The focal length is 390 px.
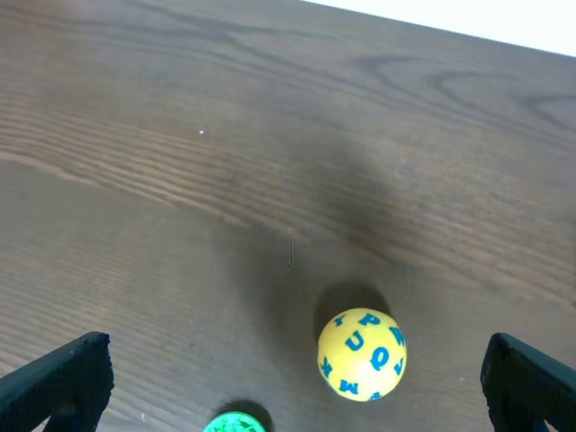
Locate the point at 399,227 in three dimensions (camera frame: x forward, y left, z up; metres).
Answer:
(0.377, -0.108, -0.011)

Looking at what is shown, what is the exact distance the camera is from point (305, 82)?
46.3cm

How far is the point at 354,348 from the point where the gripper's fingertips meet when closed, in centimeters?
18.2

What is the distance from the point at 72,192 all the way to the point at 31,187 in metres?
0.043

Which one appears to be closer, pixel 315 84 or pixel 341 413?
pixel 341 413

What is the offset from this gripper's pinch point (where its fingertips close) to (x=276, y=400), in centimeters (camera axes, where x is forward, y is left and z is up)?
(21.0, 0.9, -11.1)

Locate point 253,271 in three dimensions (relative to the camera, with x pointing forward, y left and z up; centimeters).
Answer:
(35.4, 3.1, -5.1)

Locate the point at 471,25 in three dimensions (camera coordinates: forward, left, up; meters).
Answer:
(0.495, -0.235, 0.244)

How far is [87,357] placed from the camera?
87 mm

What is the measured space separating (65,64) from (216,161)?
241 millimetres

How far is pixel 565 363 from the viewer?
0.322 m

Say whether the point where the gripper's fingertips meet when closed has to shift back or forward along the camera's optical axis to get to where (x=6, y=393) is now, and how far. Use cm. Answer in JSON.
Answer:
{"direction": "back", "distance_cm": 2.9}

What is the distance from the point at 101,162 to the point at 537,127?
481mm

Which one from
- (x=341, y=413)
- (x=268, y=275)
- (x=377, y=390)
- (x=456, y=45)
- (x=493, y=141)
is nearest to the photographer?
(x=377, y=390)

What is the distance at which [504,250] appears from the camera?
36.9cm

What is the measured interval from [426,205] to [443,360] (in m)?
0.147

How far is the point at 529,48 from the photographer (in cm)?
49.6

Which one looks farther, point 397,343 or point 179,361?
point 179,361

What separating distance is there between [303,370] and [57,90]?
412mm

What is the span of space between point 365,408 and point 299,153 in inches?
9.84

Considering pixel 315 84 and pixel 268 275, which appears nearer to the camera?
pixel 268 275

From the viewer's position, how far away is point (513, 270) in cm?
35.9

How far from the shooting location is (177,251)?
0.362 m

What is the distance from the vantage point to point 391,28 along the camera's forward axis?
1.670 feet

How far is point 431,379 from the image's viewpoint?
31.5 centimetres

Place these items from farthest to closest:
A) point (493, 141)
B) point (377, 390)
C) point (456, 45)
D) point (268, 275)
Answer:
point (456, 45) > point (493, 141) > point (268, 275) > point (377, 390)

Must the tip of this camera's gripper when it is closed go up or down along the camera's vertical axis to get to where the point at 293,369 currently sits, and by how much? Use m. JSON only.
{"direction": "down", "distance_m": 0.091}
